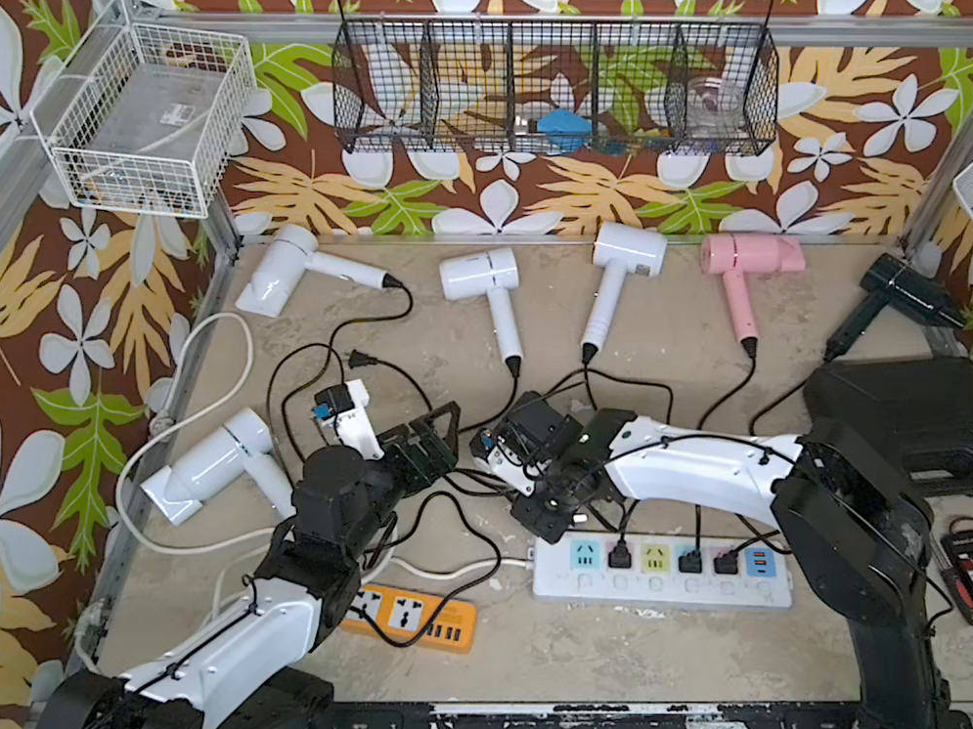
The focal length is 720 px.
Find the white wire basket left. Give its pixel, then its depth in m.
(150, 122), 0.865 m
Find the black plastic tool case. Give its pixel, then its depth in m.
(956, 439), 0.919 m
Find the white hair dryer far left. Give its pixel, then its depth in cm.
(290, 252), 114.2 cm
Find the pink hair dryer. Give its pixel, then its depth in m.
(731, 256), 1.136 m
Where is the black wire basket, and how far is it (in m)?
(429, 74), 0.983 m
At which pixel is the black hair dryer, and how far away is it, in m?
(897, 282), 1.109 m
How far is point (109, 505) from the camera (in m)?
0.931
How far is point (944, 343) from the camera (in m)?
1.169
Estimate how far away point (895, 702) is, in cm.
61.1
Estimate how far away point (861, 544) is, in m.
0.505
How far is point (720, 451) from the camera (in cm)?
58.2
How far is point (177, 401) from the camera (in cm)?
108.8
